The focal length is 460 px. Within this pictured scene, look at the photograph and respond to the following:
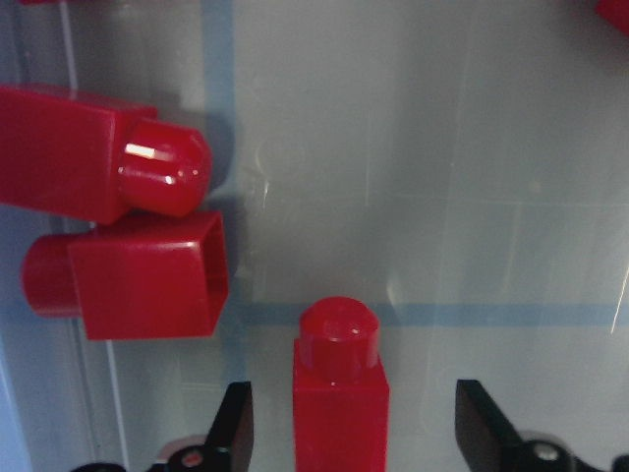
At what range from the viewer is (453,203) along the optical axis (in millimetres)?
167

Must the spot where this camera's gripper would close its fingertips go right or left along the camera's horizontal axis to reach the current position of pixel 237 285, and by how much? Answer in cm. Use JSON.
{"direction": "left", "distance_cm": 4.3}

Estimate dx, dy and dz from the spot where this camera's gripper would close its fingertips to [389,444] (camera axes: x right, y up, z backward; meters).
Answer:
(0.019, -0.033, -0.039)

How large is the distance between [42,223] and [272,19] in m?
0.101

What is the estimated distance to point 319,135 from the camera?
6.17 inches

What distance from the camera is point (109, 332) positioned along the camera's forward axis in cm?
13.4

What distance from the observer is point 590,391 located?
0.196m

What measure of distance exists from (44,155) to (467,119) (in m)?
0.130

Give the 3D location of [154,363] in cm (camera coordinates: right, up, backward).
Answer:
(-6.4, -5.0, -18.1)

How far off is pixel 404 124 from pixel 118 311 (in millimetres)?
109

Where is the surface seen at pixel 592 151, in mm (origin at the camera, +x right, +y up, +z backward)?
(99, 31, -163)

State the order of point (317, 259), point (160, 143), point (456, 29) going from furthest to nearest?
point (317, 259) → point (456, 29) → point (160, 143)

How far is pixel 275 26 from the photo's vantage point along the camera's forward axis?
0.145m

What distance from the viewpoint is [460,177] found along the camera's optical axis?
0.164 metres

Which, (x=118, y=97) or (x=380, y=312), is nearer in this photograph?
(x=118, y=97)

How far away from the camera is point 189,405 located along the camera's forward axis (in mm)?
188

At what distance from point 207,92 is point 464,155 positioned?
0.091m

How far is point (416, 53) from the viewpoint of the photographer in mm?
150

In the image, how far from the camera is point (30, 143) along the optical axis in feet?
0.386

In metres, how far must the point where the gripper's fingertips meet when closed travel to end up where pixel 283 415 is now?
0.045

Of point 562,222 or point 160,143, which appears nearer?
point 160,143

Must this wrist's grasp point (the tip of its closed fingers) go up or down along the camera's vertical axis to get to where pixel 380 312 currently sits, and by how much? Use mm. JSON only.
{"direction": "up", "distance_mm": 28}

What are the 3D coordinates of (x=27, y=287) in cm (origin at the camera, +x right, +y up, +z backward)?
(-8.5, -1.5, -13.4)

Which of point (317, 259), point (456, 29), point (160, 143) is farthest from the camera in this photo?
point (317, 259)

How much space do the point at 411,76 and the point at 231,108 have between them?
61 millimetres

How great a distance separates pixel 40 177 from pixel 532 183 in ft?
0.518
